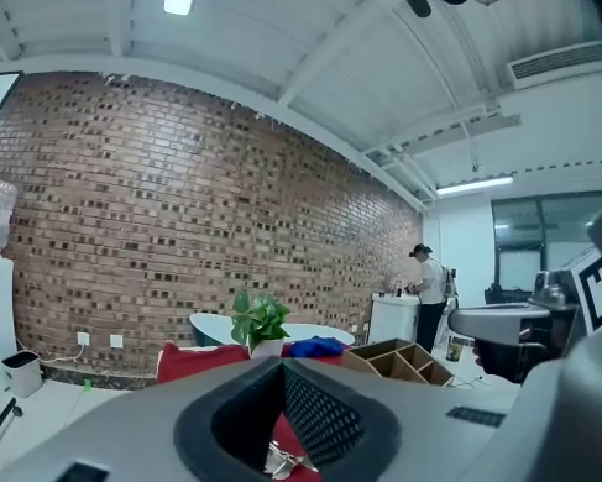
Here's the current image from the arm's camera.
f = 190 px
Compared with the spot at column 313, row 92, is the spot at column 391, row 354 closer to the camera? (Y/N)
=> Y
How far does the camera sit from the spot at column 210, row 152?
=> 4.6 feet
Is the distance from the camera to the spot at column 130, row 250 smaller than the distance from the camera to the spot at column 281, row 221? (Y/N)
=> Y
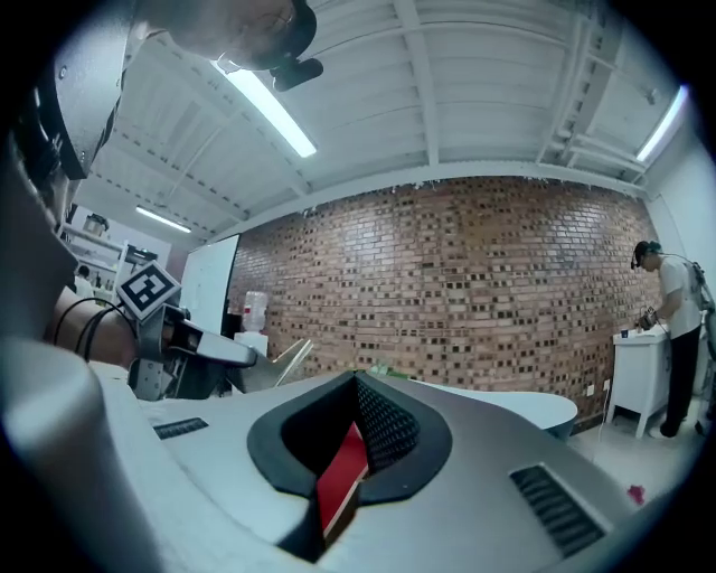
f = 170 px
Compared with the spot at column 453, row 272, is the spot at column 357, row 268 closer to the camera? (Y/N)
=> N
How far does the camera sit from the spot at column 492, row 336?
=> 3.6 feet
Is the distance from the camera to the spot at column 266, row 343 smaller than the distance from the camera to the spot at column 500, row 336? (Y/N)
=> N
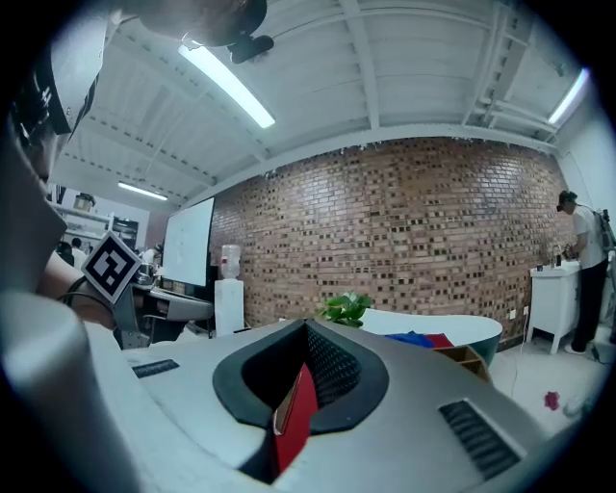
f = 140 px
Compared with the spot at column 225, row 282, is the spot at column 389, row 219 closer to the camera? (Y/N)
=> Y
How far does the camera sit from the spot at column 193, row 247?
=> 4.5 feet
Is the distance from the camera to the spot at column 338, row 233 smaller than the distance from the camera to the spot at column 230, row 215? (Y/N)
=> Y
